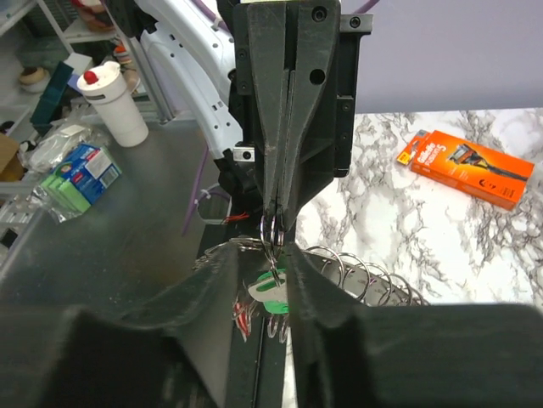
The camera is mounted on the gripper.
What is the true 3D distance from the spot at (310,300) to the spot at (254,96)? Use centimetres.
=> approx. 13.5cm
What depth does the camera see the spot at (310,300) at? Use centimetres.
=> approx. 8.3cm
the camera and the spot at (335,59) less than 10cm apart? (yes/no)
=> no
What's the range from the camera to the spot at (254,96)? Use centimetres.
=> approx. 18.6cm
